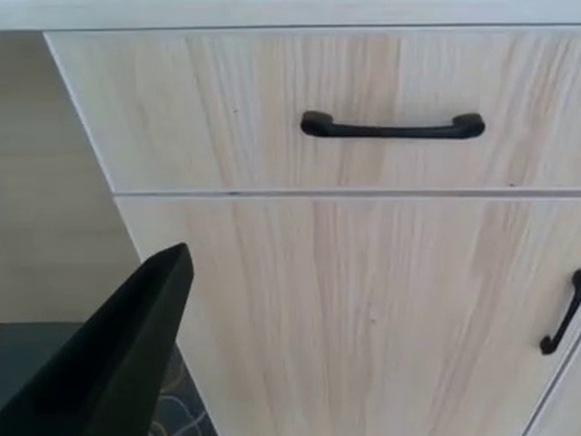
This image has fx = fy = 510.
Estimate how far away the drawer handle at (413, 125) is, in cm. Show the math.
True size ~ 13.1 cm
Edge pixels: (301, 123), (485, 127)
Size in pixels = sqrt((485 - 301)**2 + (127 - 123)**2) = 184 px
Distance = focal length * true size / size in pixels = 510 * 13.1 / 184 = 36.3 cm
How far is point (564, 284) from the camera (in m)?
0.523
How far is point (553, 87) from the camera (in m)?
0.354
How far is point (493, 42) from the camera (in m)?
0.328
